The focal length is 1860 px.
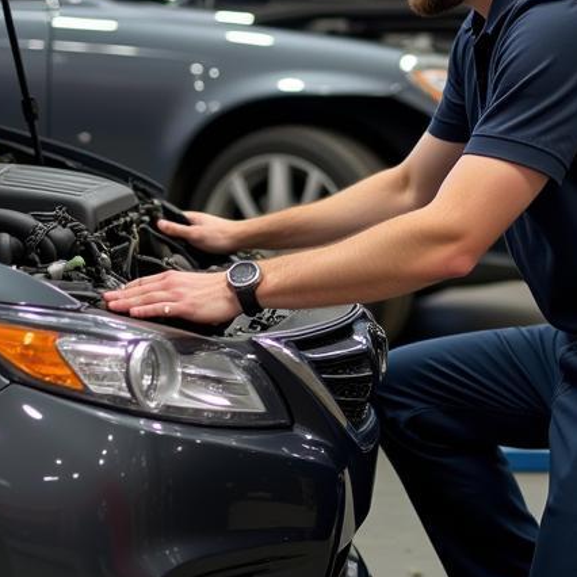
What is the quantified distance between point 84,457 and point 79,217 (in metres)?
0.77

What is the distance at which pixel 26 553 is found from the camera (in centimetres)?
228

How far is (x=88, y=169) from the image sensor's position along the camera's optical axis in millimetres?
3473

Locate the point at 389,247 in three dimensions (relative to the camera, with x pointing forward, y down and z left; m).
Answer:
(2.64, -0.06, -0.14)

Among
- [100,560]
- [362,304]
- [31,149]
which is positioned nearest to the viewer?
[100,560]

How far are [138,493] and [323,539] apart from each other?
0.30 metres

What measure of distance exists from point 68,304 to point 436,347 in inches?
34.9

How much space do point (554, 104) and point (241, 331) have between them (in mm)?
567

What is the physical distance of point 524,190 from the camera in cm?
266

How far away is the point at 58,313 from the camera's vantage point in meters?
2.39

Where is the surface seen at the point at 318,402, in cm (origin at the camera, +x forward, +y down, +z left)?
(254, 16, -4)

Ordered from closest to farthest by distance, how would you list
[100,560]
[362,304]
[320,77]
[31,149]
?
[100,560] < [362,304] < [31,149] < [320,77]

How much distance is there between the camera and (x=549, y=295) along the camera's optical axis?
2882mm

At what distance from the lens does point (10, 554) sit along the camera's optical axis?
7.48 feet

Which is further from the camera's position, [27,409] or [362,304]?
[362,304]

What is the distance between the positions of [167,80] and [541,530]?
116 inches

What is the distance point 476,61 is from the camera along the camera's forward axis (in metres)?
2.99

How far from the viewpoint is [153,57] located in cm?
548

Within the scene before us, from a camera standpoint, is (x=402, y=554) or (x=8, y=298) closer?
(x=8, y=298)

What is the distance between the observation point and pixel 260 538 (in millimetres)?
2378

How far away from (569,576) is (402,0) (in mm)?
4109

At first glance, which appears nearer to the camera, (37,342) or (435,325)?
(37,342)

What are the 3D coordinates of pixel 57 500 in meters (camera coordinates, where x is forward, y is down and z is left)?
(2.27, 0.25, 0.27)
